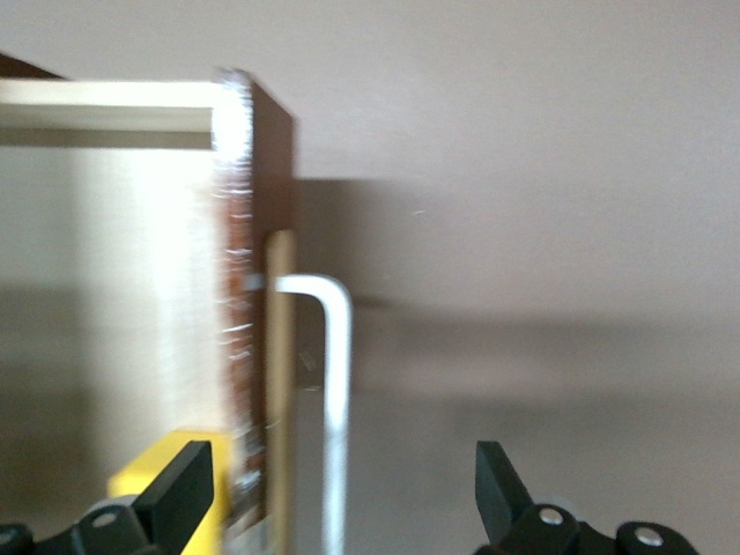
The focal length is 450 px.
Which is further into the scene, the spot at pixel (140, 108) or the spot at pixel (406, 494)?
spot at pixel (406, 494)
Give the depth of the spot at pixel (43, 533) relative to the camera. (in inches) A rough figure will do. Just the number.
10
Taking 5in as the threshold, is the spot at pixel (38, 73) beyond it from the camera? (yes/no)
yes
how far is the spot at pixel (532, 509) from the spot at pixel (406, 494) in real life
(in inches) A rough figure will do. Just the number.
12
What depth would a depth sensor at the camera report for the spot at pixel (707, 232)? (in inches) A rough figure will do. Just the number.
13
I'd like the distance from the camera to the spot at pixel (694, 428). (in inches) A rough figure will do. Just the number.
13
